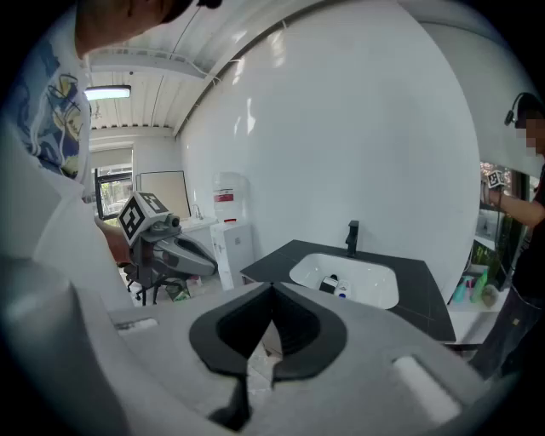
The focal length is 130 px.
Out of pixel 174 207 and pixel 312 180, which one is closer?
pixel 312 180

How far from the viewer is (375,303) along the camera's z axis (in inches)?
14.95

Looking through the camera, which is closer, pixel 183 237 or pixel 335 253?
pixel 183 237

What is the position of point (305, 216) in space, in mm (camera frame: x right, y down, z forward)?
(200, -9, 801)

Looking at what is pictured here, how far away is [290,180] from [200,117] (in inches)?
73.06

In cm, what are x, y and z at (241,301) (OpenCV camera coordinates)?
(-2.0, 5.2, 7.1)

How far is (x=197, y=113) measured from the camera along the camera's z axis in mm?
1533

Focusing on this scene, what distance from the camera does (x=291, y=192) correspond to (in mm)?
828

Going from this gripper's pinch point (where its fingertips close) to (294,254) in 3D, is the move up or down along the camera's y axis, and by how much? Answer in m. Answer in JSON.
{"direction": "down", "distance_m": 0.146}

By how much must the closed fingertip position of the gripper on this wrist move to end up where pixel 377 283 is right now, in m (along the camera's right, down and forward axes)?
(0.481, 0.248, 0.348)

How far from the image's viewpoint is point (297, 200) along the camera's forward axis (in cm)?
81.2

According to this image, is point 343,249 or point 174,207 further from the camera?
point 174,207

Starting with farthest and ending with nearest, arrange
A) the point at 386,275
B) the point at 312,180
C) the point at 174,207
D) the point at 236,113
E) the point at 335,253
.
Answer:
the point at 174,207 > the point at 236,113 > the point at 312,180 > the point at 335,253 > the point at 386,275

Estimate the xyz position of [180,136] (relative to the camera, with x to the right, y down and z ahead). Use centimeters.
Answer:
(-206.7, -180.2, 219.2)

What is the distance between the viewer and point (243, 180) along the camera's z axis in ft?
3.510

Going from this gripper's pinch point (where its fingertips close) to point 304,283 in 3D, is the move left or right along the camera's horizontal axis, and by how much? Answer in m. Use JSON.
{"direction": "right", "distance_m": 0.142}

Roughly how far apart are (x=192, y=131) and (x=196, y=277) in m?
2.499

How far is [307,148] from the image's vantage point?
69.6 centimetres

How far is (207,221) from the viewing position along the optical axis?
157.9cm

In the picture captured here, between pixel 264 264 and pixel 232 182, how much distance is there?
0.718 meters

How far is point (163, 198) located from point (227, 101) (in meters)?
2.186

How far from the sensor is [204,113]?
54.14 inches

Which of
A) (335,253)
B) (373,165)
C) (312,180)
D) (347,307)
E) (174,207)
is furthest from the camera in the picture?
(174,207)

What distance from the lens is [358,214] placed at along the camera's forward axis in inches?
23.60

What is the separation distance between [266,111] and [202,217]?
1621mm

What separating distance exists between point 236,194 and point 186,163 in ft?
6.381

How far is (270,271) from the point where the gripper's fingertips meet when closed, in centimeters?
47.6
